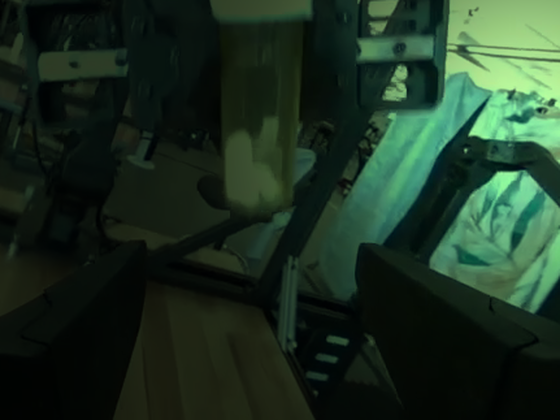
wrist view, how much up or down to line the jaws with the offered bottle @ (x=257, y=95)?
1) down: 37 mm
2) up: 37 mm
2
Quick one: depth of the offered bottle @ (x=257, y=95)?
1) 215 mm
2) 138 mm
2
